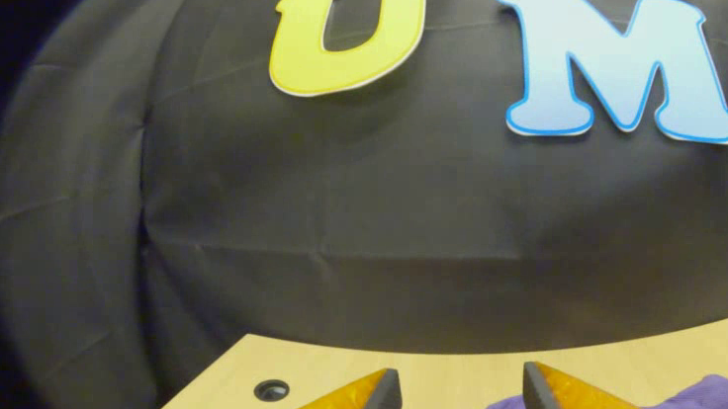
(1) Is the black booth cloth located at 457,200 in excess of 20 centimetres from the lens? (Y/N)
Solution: Y.
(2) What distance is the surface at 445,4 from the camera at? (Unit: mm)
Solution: 426 millimetres.
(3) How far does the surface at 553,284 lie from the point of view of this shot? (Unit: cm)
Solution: 39.1 centimetres.
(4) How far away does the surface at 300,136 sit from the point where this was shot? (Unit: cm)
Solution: 53.5 centimetres.
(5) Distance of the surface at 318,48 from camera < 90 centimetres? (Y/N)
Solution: Y.
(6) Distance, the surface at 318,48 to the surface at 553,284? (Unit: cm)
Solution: 60.0 centimetres.
